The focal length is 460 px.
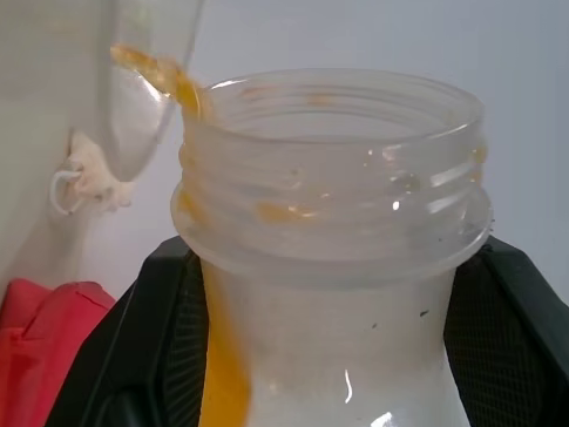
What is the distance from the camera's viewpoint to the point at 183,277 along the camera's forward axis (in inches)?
2.84

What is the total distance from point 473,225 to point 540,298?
18mm

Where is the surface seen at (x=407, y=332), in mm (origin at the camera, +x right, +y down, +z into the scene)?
(21, 21, 82)

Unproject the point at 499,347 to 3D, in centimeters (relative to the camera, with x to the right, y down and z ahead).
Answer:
(3.2, 2.0, 7.1)

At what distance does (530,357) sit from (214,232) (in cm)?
4.8

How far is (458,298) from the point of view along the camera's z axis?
8.3 centimetres

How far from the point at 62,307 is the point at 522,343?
416 millimetres

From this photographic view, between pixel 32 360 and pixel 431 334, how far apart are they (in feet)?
1.282

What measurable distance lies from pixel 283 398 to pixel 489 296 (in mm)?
43

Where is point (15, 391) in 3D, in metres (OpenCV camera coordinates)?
(-0.219, 0.145, 0.368)

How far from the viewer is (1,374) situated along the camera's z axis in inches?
14.29

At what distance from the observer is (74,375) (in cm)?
6.0

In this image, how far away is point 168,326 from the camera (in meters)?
0.063

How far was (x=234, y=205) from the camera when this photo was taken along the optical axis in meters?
0.072

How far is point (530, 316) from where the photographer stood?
66 millimetres

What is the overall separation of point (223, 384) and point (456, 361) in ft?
0.143

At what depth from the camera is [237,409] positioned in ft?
0.306

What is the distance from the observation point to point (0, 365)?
0.364 metres
